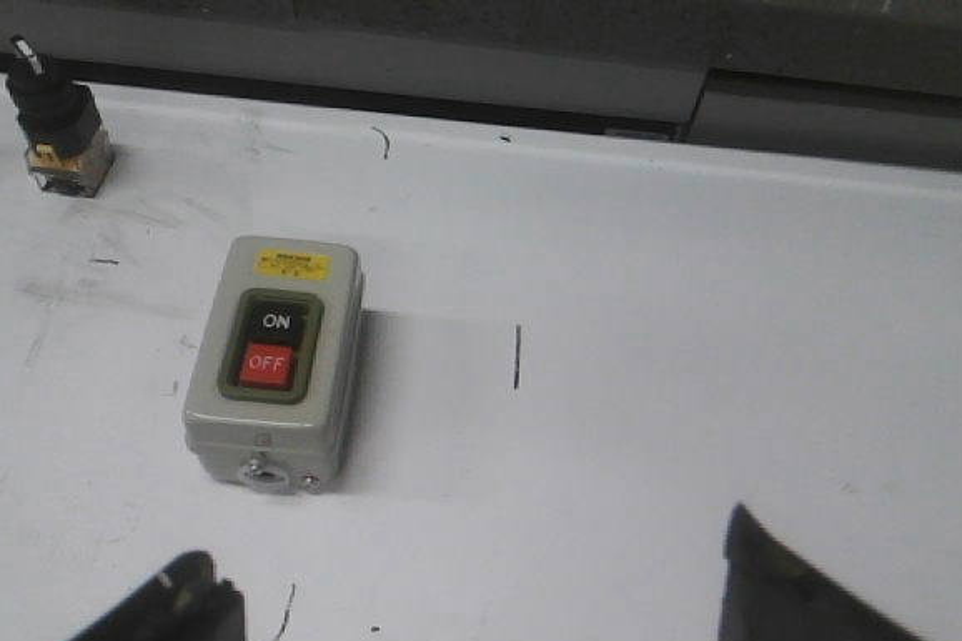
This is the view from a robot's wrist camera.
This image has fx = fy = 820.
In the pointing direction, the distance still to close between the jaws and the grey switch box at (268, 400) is 19 centimetres.
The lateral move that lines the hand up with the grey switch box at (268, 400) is 8 centimetres to the left.
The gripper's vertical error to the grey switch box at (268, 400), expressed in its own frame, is 4 centimetres down.
